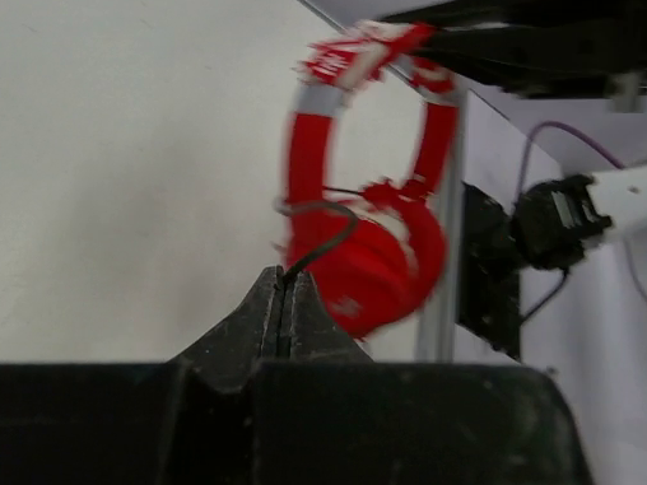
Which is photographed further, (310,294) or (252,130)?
(252,130)

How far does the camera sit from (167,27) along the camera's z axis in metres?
0.473

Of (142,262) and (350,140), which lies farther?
(350,140)

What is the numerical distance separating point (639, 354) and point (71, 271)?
2.581ft

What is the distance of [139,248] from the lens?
37.4 cm

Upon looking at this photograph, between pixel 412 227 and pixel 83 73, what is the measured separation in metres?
0.302

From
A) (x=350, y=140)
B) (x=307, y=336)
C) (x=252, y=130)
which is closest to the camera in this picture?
(x=307, y=336)

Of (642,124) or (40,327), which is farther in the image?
(642,124)

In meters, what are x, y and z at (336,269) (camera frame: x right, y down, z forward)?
(0.007, 0.014, 0.267)

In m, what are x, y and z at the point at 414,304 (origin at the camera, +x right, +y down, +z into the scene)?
(0.051, 0.035, 0.287)

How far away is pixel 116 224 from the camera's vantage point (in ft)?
1.215

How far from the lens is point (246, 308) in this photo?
11.0cm

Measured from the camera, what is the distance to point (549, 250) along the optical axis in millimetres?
524

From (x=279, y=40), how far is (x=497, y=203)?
35.6cm

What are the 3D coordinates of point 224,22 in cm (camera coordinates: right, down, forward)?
(-10.5, -23.5, 52.1)

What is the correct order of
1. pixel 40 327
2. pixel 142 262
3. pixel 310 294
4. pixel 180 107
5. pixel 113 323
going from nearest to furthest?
pixel 310 294 → pixel 40 327 → pixel 113 323 → pixel 142 262 → pixel 180 107

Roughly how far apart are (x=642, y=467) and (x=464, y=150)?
0.465 meters

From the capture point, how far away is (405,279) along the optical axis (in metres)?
0.280

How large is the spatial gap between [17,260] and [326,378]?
1.153ft

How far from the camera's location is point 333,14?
2.264ft

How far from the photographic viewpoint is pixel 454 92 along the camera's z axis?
31.6cm

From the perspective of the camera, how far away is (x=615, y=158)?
2.716 ft

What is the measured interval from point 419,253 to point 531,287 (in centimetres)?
43.3
